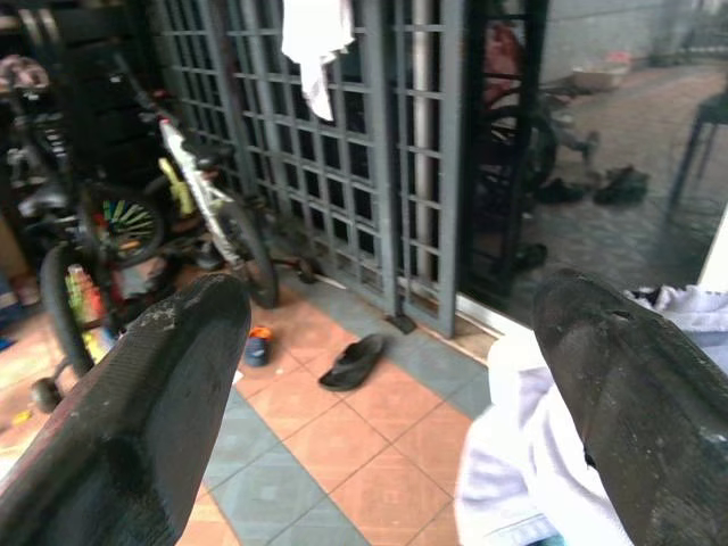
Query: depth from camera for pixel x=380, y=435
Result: The depth is 104.7 cm.
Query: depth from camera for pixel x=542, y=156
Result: The depth is 100.9 cm.
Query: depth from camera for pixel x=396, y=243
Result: The depth is 127.5 cm.
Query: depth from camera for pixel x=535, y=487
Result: The depth is 24.1 cm.
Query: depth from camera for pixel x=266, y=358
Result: The depth is 126.7 cm.
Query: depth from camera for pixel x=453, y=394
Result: The depth is 112.0 cm.
